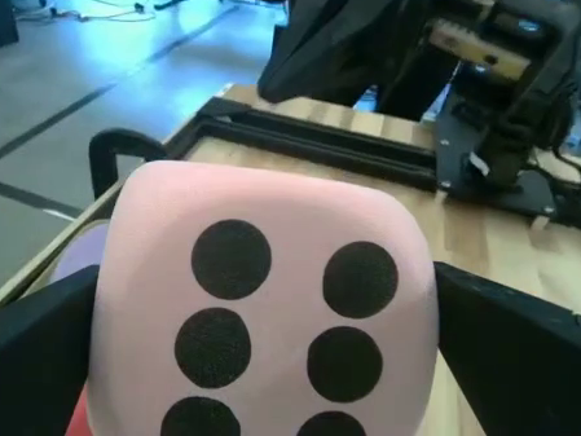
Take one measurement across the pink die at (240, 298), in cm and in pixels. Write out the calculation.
True span ≈ 7.5 cm
Edges: (96, 298), (435, 298)
Span in pixels = 435 - 96 = 339 px
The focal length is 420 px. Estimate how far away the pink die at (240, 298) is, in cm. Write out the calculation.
Depth = focal length × true span / span in pixels = 420 × 7.5 / 339 = 9.3 cm
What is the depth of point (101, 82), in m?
2.781
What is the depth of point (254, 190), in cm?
9.0
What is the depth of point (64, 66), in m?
2.959
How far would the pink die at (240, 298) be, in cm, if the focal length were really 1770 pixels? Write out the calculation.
Depth = focal length × true span / span in pixels = 1770 × 7.5 / 339 = 39.2 cm
